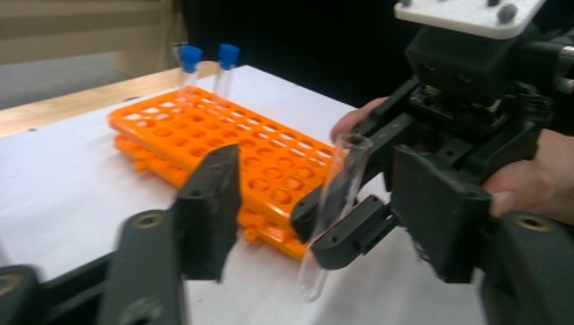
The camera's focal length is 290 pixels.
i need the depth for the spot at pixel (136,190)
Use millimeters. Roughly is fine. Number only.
284
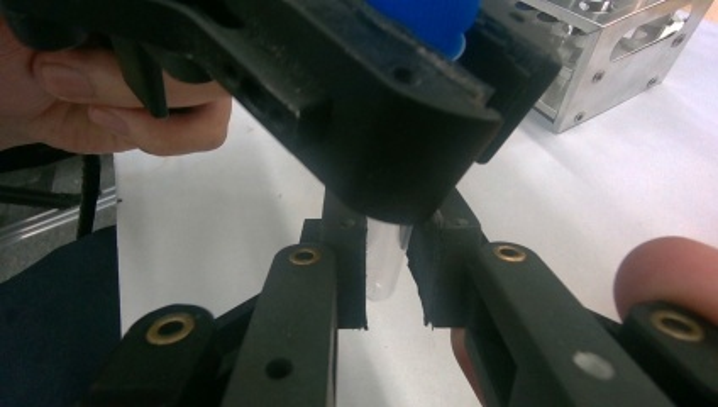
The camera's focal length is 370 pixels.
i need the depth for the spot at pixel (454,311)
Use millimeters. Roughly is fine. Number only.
82
